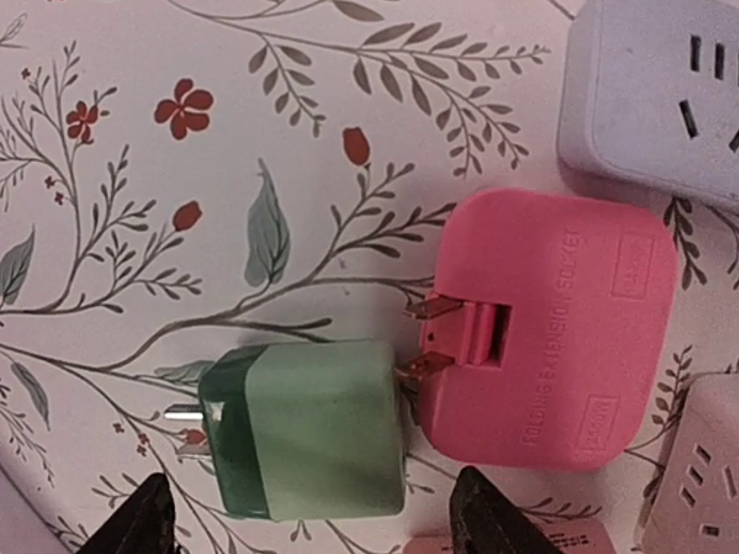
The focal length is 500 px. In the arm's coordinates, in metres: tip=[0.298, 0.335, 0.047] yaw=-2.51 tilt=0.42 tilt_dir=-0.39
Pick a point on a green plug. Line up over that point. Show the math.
Green plug: pixel (303, 449)
Where the gripper would land: (320, 474)
Error right in the image ≈ -0.004 m
Error up in the image ≈ 0.007 m
Image right, in the arm's axes = (cos(yaw), sin(yaw)) = (cos(-2.51), sin(-2.51)) = (-0.807, -0.590)
Image up, in the arm's axes = (-sin(yaw), cos(yaw)) = (0.590, -0.807)
Move = error right × image right + error up × image up = -0.004 × (-0.807, -0.590) + 0.007 × (0.590, -0.807) = (0.007, -0.003) m
Goal = tip + move = (0.298, 0.335) + (0.007, -0.003) = (0.305, 0.332) m
Distance to move = √(0.007² + (-0.003)²) = 0.008 m
Already lined up (within 0.02 m)? 0.008 < 0.02, so yes
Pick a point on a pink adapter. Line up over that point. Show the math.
Pink adapter: pixel (551, 333)
Where the gripper would land: (320, 474)
Error right in the image ≈ 0.050 m
Error up in the image ≈ 0.031 m
Image right, in the arm's axes = (cos(yaw), sin(yaw)) = (cos(-2.51), sin(-2.51)) = (-0.807, -0.590)
Image up, in the arm's axes = (-sin(yaw), cos(yaw)) = (0.590, -0.807)
Move = error right × image right + error up × image up = 0.050 × (-0.807, -0.590) + 0.031 × (0.590, -0.807) = (-0.022, -0.055) m
Goal = tip + move = (0.298, 0.335) + (-0.022, -0.055) = (0.276, 0.280) m
Distance to move = √((-0.022)² + (-0.055)²) = 0.059 m
Already lined up (within 0.02 m)? 0.059 ≥ 0.02, so no
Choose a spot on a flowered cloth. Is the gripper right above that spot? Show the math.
Flowered cloth: pixel (274, 70)
Where the gripper would land: (320, 474)
Error right in the image ≈ -0.015 m
Error up in the image ≈ 0.094 m
Image right, in the arm's axes = (cos(yaw), sin(yaw)) = (cos(-2.51), sin(-2.51)) = (-0.807, -0.590)
Image up, in the arm's axes = (-sin(yaw), cos(yaw)) = (0.590, -0.807)
Move = error right × image right + error up × image up = -0.015 × (-0.807, -0.590) + 0.094 × (0.590, -0.807) = (0.068, -0.067) m
Goal = tip + move = (0.298, 0.335) + (0.068, -0.067) = (0.366, 0.268) m
Distance to move = √(0.068² + (-0.067)²) = 0.095 m
Lined up (within 0.02 m)? 0.095 ≥ 0.02, so no
